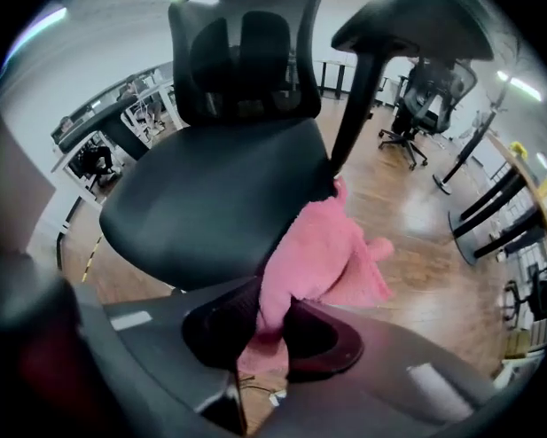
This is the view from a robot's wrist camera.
**Question:** Of the surface at <227, 145> and the surface at <357, 198>, which lies nearer to the camera?
**Answer:** The surface at <227, 145>

**Question:** Of the surface at <216, 173> and the surface at <275, 291>, which lies nearer to the camera?
**Answer:** The surface at <275, 291>

**Question:** Of the surface at <247, 294> and the surface at <242, 149>, which lies nearer to the camera?
**Answer:** The surface at <247, 294>

**Question:** What distance separates the surface at <357, 198> from the surface at <199, 162>? (in inches)
**Answer:** About 34.0 inches

